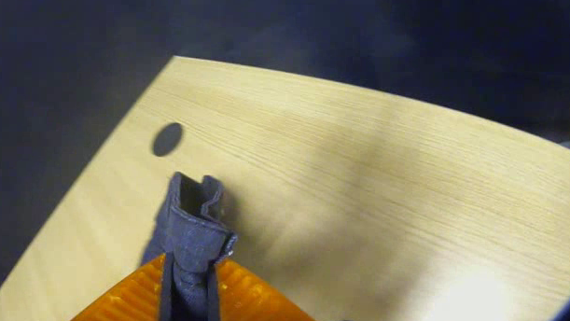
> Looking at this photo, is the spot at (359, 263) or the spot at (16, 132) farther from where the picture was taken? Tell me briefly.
The more distant is the spot at (16, 132).
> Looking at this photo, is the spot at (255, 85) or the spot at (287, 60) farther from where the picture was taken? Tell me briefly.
The more distant is the spot at (287, 60).
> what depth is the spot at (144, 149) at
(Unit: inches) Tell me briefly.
15.7 inches.
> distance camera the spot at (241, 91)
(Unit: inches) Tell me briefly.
15.0 inches from the camera.
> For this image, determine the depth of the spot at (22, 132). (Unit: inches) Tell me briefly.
About 12.2 inches from the camera.
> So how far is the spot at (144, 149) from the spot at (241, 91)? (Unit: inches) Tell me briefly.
My estimate is 6.7 inches.
